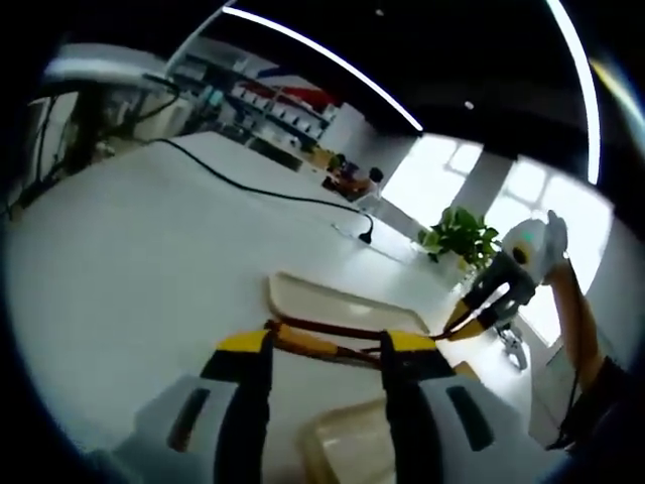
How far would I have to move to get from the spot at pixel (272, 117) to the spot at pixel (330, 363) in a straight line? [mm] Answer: The distance is about 4886 millimetres.
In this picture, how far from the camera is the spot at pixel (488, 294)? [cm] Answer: Roughly 21 centimetres.
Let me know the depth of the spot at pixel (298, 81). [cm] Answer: Its depth is about 378 centimetres.
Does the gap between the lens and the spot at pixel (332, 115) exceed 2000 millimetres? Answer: yes
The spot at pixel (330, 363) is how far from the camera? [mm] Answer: That's 137 millimetres.
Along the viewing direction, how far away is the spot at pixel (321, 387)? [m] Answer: 0.11 metres.
